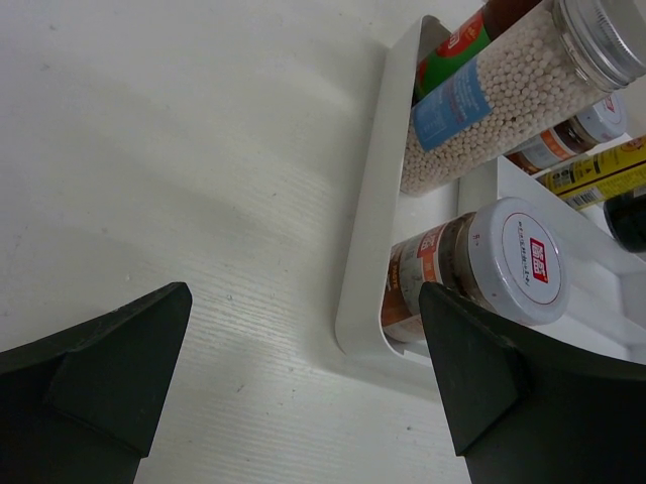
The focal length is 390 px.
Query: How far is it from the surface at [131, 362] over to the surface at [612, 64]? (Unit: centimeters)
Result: They're about 22.7 cm apart.
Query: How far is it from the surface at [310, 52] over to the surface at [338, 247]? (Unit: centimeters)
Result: They're about 14.9 cm apart.
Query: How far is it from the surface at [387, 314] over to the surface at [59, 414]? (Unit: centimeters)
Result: They're about 17.3 cm apart.
